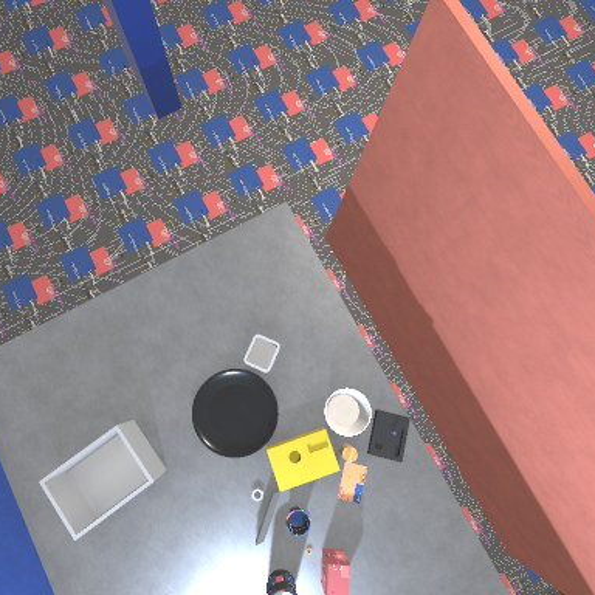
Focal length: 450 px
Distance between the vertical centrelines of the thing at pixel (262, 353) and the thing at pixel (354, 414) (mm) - 242 mm
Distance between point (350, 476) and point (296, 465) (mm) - 144 mm
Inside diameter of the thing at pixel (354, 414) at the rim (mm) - 104 mm
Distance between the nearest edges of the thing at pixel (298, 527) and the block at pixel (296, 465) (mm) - 44 mm
